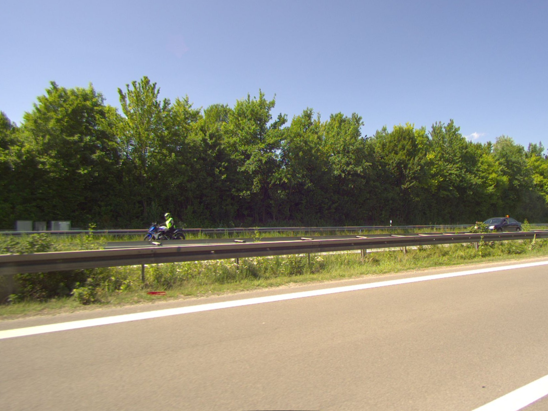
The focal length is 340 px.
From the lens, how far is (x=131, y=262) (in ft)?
20.3

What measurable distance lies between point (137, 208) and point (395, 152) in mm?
30259

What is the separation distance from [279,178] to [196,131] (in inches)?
397

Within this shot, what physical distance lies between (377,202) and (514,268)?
1224 inches

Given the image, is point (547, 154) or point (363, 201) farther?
point (547, 154)

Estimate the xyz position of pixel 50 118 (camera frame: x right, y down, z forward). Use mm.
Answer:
(-16242, -6065, 25134)

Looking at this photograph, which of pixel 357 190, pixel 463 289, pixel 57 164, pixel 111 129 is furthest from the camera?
pixel 357 190

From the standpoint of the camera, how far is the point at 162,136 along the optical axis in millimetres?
29017

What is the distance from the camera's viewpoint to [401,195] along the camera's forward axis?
4113 centimetres

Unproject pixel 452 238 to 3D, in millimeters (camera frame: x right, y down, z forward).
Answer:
(6189, 1109, 11490)

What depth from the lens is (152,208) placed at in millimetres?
27722

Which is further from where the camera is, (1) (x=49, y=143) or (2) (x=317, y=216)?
(2) (x=317, y=216)

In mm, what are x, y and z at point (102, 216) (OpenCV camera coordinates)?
(-13156, 793, 26379)

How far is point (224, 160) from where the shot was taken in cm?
3070

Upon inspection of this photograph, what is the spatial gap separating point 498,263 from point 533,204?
197 feet

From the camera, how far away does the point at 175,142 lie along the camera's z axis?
30.6m

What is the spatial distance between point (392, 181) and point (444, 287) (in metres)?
38.7

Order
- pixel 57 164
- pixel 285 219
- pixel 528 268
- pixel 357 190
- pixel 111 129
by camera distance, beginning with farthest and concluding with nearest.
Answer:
pixel 357 190, pixel 285 219, pixel 111 129, pixel 57 164, pixel 528 268

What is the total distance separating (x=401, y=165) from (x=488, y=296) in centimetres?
3625

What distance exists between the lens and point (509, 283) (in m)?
6.97

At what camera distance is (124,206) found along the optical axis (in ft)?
87.9

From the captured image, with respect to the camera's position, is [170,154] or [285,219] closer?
[170,154]

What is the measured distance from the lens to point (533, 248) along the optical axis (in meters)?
12.8
